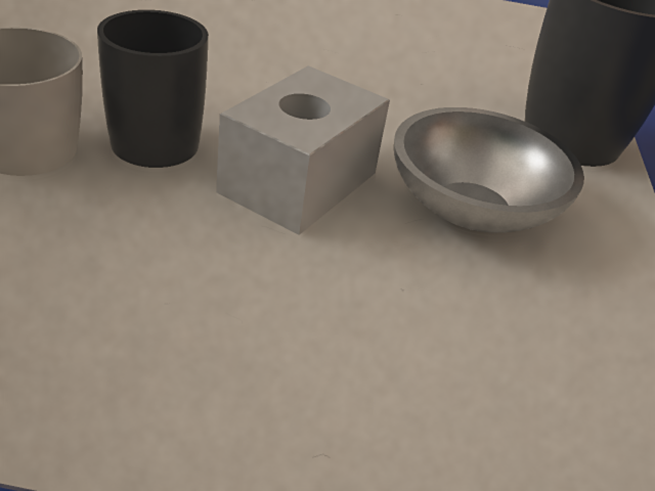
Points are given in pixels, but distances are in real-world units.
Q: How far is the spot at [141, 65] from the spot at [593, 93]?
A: About 0.206 m.
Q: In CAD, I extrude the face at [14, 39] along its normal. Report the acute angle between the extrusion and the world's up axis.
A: About 88°.
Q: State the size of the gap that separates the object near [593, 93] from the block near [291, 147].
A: About 0.089 m.
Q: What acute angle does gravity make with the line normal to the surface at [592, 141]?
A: About 80°.
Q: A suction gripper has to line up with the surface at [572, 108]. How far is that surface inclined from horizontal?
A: About 83°.
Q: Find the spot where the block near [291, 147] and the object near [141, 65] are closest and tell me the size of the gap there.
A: About 0.022 m.
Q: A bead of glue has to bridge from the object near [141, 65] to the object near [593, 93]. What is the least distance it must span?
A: About 0.162 m.
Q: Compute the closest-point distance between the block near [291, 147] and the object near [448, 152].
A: About 0.007 m.
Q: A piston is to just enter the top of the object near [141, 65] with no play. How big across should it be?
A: About 0.041 m.
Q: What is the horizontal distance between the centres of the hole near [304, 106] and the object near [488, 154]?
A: About 0.081 m.
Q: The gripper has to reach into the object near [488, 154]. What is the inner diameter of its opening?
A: About 0.074 m.
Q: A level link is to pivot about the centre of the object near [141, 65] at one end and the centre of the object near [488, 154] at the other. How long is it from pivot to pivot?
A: About 0.149 m.
